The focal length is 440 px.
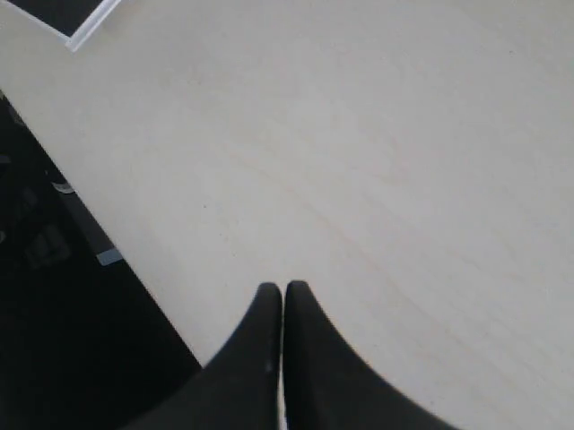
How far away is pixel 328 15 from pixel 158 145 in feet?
0.362

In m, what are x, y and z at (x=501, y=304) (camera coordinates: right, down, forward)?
(0.086, 0.043, 0.178)

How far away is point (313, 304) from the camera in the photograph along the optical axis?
101 mm

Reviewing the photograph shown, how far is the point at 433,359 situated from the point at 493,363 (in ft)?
0.074

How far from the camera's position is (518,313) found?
0.176 meters

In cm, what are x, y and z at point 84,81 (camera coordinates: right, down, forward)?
(-11.9, -6.7, 26.3)

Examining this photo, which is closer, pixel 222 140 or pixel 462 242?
pixel 462 242

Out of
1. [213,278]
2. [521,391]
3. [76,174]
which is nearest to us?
[521,391]

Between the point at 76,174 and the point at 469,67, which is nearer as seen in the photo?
the point at 469,67

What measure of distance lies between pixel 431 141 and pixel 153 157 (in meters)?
0.142

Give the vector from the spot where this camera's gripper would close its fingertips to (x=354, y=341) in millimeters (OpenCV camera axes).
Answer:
(31, 32, 72)

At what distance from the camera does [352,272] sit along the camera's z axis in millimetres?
195

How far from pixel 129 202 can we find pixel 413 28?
0.167 metres

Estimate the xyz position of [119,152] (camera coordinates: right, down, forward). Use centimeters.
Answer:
(-9.2, -2.4, 24.6)

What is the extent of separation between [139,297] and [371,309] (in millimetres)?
128

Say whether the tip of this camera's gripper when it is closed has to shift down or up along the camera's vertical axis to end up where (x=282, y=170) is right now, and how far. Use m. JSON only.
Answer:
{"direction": "up", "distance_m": 0.044}

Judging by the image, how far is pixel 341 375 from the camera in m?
0.073

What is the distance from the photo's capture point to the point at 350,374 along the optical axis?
0.074 m

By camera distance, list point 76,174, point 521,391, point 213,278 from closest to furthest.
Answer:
1. point 521,391
2. point 213,278
3. point 76,174

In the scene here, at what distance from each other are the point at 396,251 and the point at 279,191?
6.0cm

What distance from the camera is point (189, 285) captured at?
217 mm

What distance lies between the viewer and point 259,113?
222mm

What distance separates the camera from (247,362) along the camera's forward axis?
78 millimetres

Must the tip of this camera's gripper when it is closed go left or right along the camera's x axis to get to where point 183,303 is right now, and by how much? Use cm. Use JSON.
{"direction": "left", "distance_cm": 4.9}

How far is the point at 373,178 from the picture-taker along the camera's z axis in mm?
197

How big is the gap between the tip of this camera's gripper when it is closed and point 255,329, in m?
0.031
